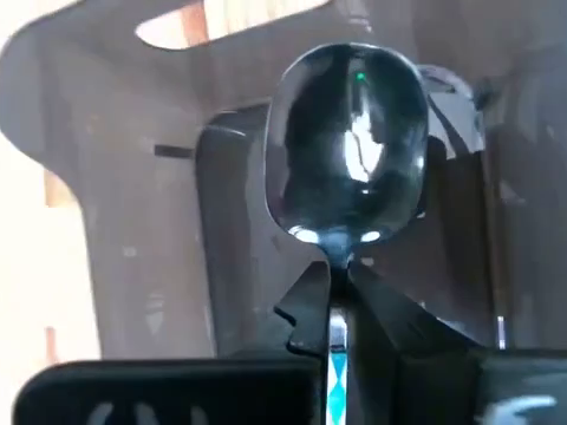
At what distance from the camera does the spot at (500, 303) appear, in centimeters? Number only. 13.2
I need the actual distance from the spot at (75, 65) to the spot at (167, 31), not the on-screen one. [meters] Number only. 0.077
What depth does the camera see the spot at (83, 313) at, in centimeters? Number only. 21.9
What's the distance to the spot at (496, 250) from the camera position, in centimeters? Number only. 13.1
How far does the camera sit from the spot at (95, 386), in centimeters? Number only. 3.6
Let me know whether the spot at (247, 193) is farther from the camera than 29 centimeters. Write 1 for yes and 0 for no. 0
